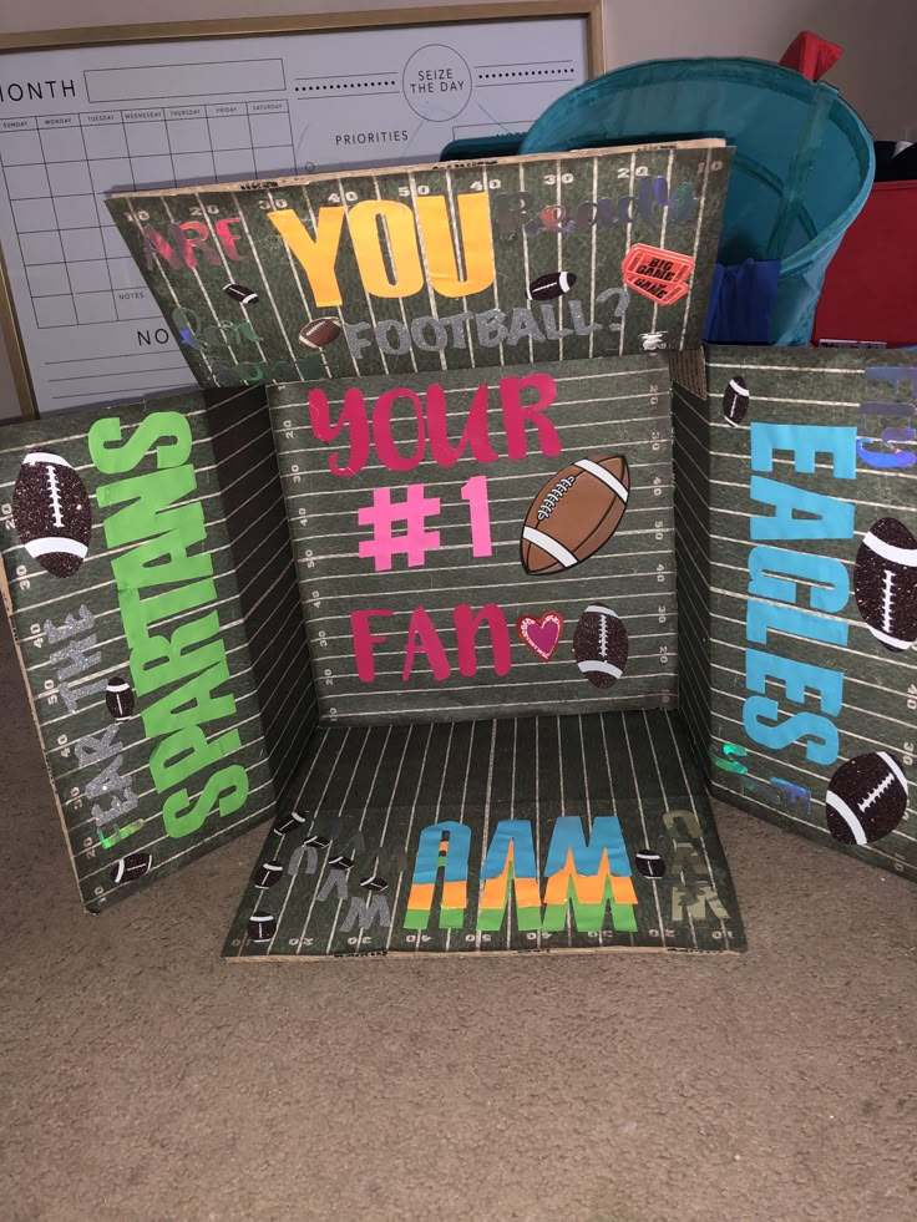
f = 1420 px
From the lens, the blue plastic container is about 1.26 metres away.
